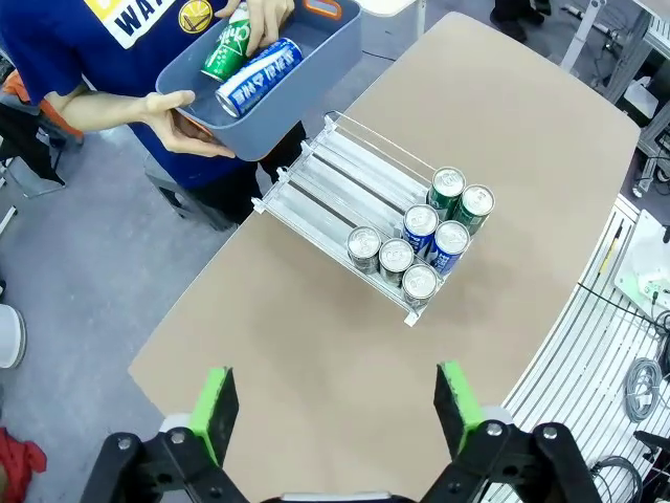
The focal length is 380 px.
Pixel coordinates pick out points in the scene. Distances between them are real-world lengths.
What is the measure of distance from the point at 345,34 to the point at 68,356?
6.727 ft

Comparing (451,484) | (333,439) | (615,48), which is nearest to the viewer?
(451,484)

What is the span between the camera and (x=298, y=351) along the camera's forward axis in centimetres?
65.4

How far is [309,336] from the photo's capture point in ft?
2.163

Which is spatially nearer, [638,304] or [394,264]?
[394,264]

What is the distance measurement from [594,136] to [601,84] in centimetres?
163.2

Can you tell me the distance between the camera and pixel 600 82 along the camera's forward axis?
1.730 meters

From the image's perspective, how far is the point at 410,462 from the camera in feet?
1.896

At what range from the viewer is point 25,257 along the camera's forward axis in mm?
1830

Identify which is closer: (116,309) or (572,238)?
(572,238)

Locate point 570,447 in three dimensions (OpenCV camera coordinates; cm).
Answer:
(6.4, 5.3, 8.0)

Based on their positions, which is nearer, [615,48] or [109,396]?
[109,396]

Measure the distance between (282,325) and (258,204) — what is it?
0.780 feet

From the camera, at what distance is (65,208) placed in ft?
6.174

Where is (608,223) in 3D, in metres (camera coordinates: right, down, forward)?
(0.686, -0.076, 0.774)

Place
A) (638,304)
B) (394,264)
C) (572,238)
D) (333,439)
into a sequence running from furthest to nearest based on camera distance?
(638,304) → (572,238) → (333,439) → (394,264)

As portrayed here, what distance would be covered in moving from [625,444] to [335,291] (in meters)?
0.796

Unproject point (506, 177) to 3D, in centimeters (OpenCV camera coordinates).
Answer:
(34.1, -15.3, 69.5)

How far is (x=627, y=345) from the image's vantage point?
2.264ft

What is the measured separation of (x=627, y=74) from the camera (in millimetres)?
1224

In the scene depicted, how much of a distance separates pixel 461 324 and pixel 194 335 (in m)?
0.499

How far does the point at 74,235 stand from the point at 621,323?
2.476 meters

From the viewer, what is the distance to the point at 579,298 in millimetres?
734
